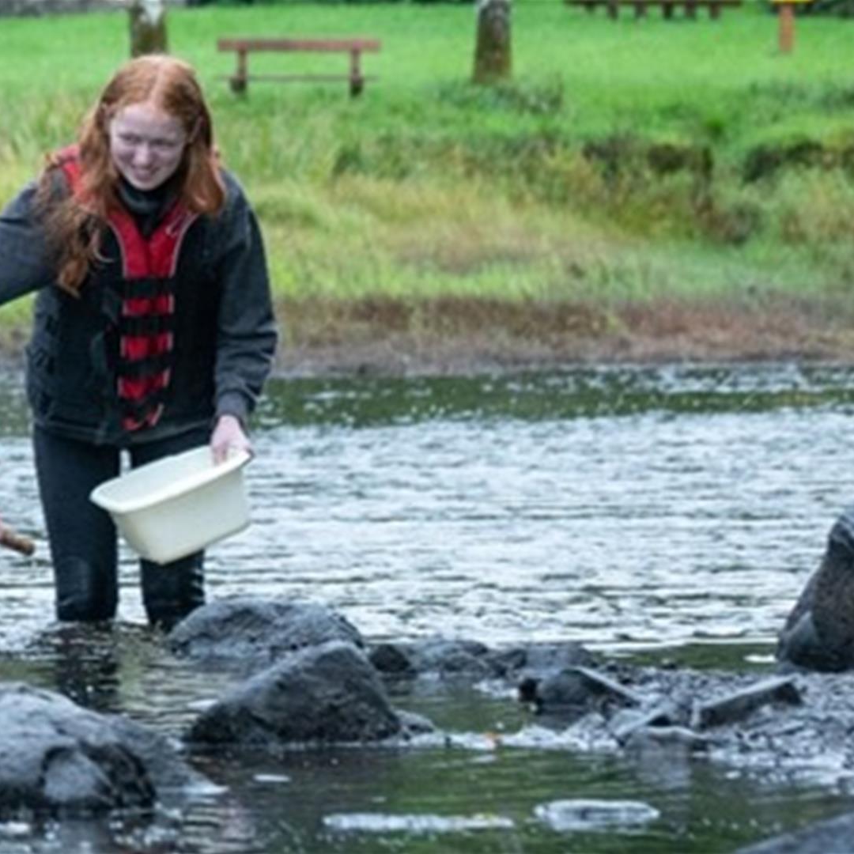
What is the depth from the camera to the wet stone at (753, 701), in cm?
1037.5
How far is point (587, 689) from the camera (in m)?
11.023
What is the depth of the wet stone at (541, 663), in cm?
1168.8
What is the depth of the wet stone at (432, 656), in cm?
1180.5
